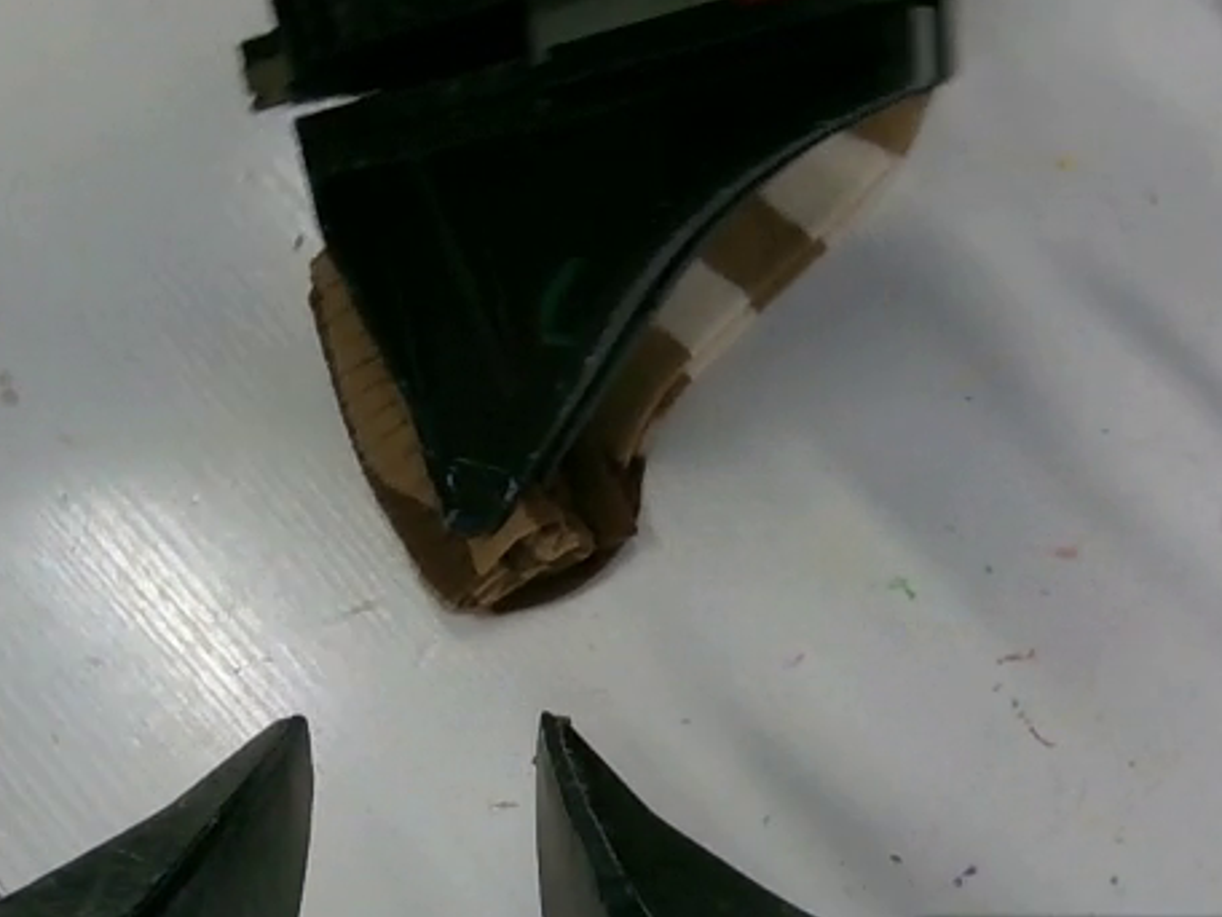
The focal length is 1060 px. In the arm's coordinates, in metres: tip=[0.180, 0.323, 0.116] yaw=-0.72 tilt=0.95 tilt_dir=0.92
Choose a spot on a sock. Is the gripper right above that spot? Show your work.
Sock: pixel (521, 529)
Spot straight below the gripper: (485, 725)
Offset right in the image ≈ 0.011 m
Offset up in the image ≈ 0.043 m
Image right, in the arm's axes = (cos(yaw), sin(yaw)) = (cos(-0.72), sin(-0.72)) = (0.752, -0.659)
Image up, in the arm's axes = (-sin(yaw), cos(yaw)) = (0.659, 0.752)
Move = offset right · image right + offset up · image up = 0.011 · (0.752, -0.659) + 0.043 · (0.659, 0.752) = (0.037, 0.025) m
Target = tip + move = (0.180, 0.323) + (0.037, 0.025) = (0.217, 0.348) m
Distance to move = √(0.037² + 0.025²) = 0.045 m
Lined up (within 0.02 m)? 0.045 ≥ 0.02, so no
